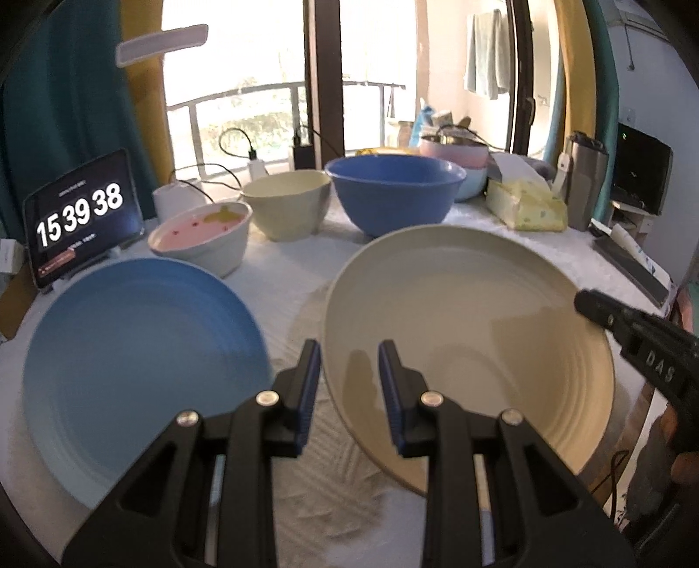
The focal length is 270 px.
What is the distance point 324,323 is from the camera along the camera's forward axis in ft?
0.429

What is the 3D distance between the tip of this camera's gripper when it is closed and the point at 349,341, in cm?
1.3

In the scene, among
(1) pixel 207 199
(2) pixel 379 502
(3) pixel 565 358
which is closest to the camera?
(2) pixel 379 502

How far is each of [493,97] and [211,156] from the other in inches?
77.41

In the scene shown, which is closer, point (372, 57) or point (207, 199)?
point (207, 199)

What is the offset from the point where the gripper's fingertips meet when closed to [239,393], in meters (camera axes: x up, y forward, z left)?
(-0.035, 0.017, 0.067)

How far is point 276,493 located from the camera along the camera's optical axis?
4.07 inches

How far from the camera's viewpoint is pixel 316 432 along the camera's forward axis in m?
0.136

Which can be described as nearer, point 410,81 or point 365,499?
point 365,499

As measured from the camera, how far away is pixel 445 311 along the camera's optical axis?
17.9 cm

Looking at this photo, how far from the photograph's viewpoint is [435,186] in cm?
22.7

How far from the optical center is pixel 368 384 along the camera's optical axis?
0.131m

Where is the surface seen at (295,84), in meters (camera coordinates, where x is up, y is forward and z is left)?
(1.449, 1.540, 0.375)

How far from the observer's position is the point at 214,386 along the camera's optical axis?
0.150 meters

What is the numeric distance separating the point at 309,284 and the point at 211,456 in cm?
19.2

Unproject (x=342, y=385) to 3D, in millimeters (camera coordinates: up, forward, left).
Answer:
(-49, 120, 2)

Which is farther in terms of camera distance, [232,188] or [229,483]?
[232,188]

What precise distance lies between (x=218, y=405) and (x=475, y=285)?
19.9 centimetres

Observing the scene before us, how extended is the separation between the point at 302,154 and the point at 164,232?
0.266 meters

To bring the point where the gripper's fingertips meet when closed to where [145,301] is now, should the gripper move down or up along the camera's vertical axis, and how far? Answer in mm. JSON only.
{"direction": "up", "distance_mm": 20}

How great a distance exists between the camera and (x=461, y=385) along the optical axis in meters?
0.143

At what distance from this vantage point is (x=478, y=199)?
41.8 centimetres

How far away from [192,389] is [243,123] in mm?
1975

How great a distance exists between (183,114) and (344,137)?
1.562m

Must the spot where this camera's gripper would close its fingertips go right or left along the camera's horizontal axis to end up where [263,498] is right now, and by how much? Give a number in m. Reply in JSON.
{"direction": "left", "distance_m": 0.019}

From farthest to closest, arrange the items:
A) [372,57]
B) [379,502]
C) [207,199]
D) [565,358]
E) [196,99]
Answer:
[372,57] → [196,99] → [207,199] → [565,358] → [379,502]

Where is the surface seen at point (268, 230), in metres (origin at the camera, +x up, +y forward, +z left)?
(0.062, 0.307, 0.094)
